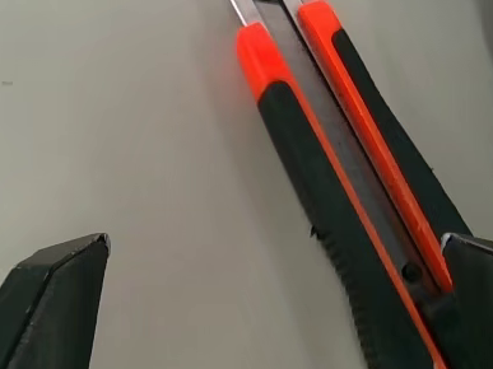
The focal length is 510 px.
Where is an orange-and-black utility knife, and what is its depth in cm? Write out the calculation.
Location: (377, 205)
Edge pixels: (329, 255), (452, 205)
Span in the image = √((452 − 329)² + (255 − 205)²) = 133 px
Physical span ≈ 3.6 cm
Distance = focal length × physical span ÷ span in the image = 510 × 3.6 ÷ 133 = 13.8 cm
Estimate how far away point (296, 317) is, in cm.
13.4
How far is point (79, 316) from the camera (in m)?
0.084
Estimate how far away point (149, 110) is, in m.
0.139
